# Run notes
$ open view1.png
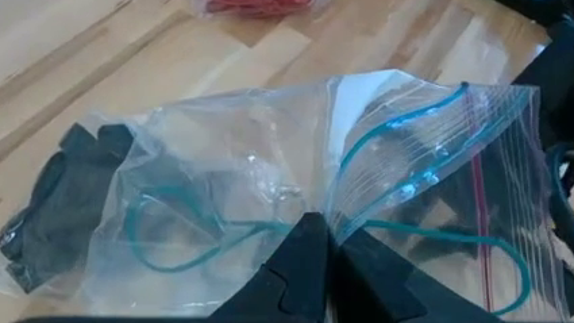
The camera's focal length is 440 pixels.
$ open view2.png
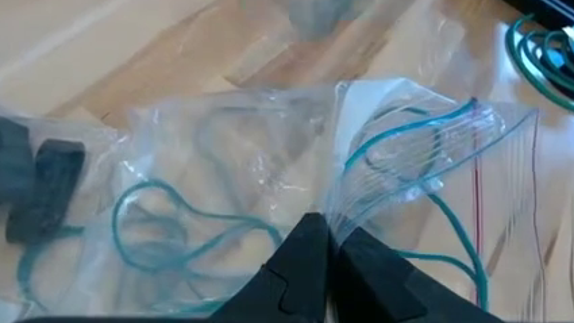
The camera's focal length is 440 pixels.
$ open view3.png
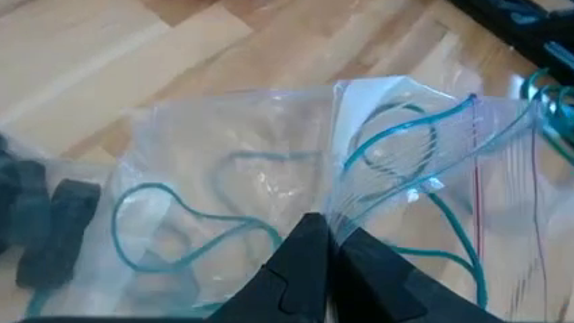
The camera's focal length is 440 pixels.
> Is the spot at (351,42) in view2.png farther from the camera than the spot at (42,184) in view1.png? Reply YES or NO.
YES
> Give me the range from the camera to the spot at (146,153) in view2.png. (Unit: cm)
about 25.9 cm
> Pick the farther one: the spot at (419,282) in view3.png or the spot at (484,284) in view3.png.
the spot at (484,284) in view3.png
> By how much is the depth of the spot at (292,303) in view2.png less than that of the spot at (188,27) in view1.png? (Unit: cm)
36.7 cm
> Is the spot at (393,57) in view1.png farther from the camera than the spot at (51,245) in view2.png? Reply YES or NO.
YES
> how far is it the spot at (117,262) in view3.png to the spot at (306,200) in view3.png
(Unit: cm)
about 11.4 cm
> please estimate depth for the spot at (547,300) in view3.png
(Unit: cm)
about 30.8 cm
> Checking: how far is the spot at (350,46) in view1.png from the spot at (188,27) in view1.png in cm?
about 16.6 cm
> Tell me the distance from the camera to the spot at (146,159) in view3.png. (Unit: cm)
about 26.1 cm
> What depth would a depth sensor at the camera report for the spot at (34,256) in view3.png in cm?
about 20.6 cm
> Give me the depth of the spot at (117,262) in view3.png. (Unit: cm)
about 22.3 cm
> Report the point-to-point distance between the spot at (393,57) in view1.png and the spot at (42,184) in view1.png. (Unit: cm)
about 34.8 cm
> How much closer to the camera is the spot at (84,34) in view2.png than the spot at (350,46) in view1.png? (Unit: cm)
16.7 cm
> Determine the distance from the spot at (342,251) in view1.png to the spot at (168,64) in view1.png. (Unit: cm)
about 35.7 cm
